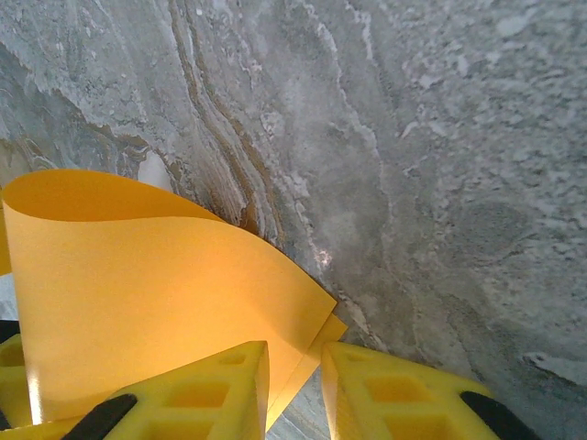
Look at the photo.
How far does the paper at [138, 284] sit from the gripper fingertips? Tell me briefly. 5 cm.
